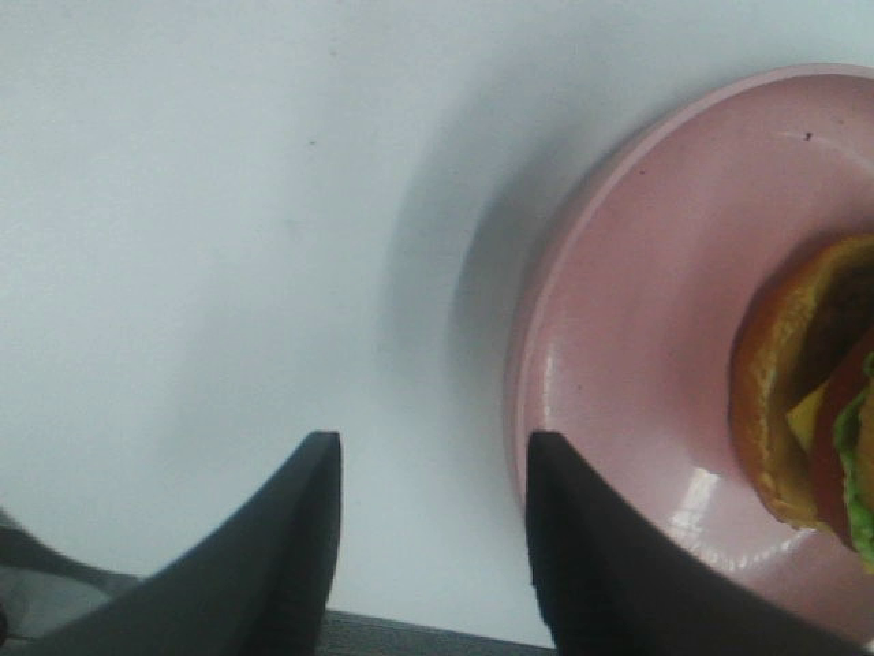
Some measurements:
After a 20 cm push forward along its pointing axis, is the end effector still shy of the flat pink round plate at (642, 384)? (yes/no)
no
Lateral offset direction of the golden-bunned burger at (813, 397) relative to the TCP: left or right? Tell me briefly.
From what I can see, right.
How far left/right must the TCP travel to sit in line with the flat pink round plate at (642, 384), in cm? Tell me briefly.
7.3 cm to the right, roughly.
